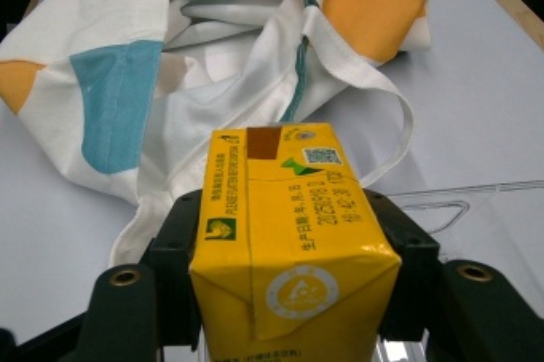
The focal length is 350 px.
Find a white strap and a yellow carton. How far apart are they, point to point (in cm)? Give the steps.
White strap: pixel (345, 64), depth ≈ 23.4 cm
Yellow carton: pixel (295, 263), depth ≈ 6.6 cm
Offset across the image ≈ 11.5 cm
Depth offset = 23.4 − 6.6 = 16.8 cm
Straight-line distance = √(offset across the image² + depth offset²) = √(11.5² + 16.8²) = 20.4 cm
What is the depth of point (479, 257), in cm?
21.6
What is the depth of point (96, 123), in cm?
20.3
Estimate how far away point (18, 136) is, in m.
0.264
